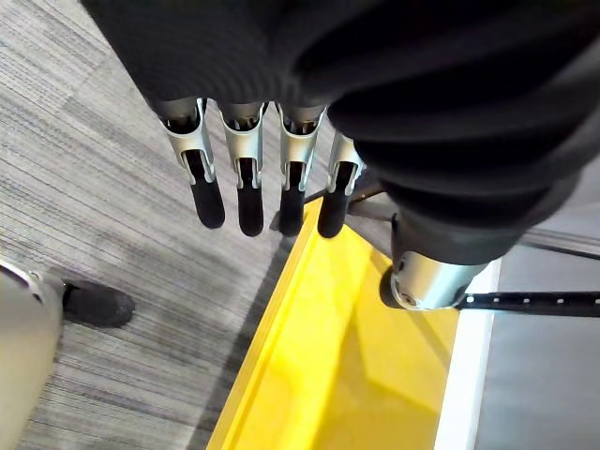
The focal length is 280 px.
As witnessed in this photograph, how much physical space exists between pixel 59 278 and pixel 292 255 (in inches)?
15.41

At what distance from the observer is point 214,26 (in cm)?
6.1

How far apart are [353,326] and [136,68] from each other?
19.37 inches

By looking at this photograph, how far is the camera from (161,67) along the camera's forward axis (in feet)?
0.246

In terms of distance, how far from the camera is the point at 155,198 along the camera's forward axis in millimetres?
565

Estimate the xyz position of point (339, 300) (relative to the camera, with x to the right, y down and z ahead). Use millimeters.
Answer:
(58, 116, 496)

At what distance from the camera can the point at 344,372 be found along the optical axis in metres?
0.480

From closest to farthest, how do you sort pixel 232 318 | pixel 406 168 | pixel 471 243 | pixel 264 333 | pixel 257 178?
pixel 406 168 < pixel 471 243 < pixel 257 178 < pixel 264 333 < pixel 232 318

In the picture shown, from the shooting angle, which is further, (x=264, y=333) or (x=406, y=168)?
(x=264, y=333)

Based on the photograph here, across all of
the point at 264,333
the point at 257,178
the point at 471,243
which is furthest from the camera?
the point at 264,333

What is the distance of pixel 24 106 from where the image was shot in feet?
1.583

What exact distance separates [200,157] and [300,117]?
47mm

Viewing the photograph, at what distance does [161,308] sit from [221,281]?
12.1cm

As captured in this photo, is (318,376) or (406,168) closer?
(406,168)

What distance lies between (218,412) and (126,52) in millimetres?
649

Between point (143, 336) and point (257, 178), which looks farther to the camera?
point (143, 336)

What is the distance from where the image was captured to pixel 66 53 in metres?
0.528

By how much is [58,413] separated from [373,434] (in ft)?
1.698

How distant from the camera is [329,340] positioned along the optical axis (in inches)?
18.64

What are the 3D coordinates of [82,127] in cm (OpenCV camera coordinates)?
(-41.1, -19.8, 52.2)

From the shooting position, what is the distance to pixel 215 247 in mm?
611

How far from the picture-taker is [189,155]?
0.123 m

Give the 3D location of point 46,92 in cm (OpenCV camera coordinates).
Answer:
(-46.4, -25.4, 50.2)
